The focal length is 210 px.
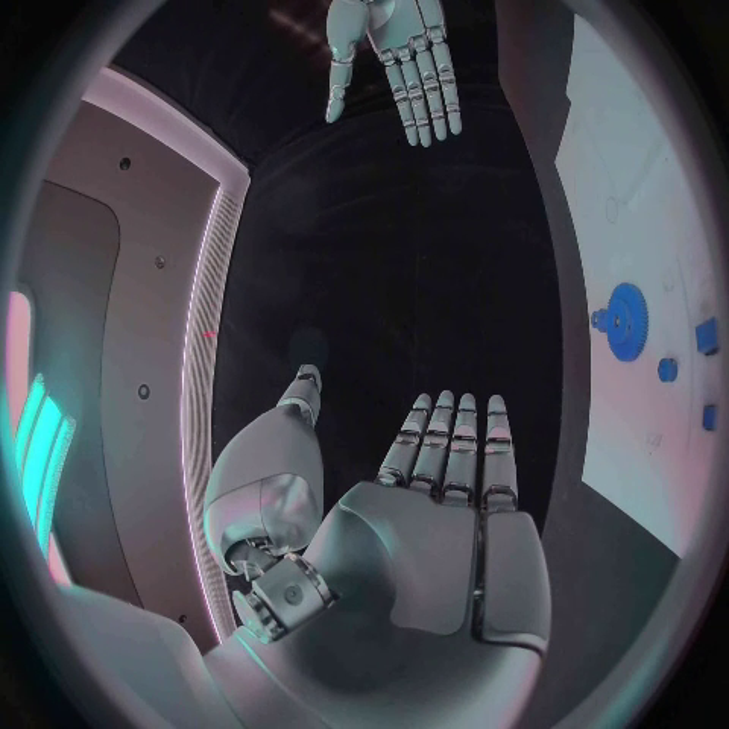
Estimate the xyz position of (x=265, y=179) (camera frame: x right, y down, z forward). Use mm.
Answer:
(-693, -1004, 1086)

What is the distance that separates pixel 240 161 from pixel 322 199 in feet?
3.21

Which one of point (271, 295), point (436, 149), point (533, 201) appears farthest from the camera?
point (271, 295)

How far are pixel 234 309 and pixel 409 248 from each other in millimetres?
1016

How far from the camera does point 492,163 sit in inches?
22.02

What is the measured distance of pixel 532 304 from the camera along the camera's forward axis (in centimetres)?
49.2

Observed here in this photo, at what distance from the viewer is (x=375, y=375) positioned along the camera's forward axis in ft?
2.25

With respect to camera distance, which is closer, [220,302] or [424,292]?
[424,292]

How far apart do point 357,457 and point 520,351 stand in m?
0.59

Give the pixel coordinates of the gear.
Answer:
(626, 319)

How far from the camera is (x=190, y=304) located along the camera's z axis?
0.97 metres

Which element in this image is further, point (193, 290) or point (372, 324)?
point (193, 290)

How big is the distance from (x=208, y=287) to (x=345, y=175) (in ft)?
3.23

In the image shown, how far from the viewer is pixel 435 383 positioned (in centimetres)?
60.4

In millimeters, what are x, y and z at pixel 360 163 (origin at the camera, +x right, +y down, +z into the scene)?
(-31, -747, 784)

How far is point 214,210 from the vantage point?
1.01 m

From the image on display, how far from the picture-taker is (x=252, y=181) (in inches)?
45.56

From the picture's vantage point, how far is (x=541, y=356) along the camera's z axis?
0.47 meters
